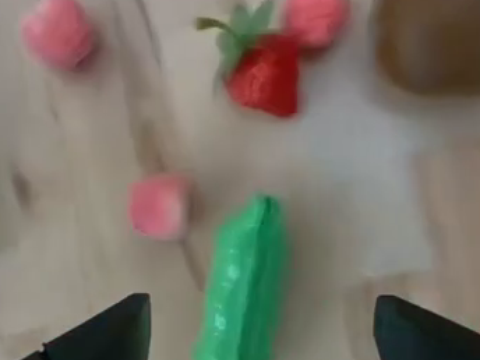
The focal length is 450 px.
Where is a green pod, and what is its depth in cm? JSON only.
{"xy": [244, 286], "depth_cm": 19.0}
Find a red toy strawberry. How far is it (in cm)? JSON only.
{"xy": [261, 53], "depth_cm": 18.1}
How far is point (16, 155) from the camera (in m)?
0.235
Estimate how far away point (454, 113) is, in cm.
19.2
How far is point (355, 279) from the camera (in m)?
0.213
